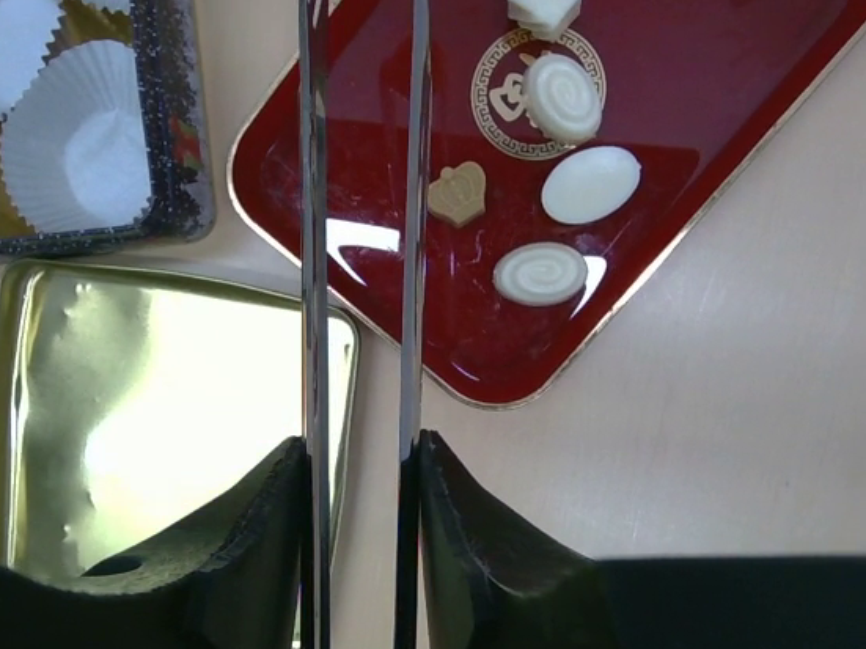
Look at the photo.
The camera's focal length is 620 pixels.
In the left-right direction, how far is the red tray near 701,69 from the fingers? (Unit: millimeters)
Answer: right by 135
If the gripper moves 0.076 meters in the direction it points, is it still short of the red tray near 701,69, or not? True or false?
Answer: True.
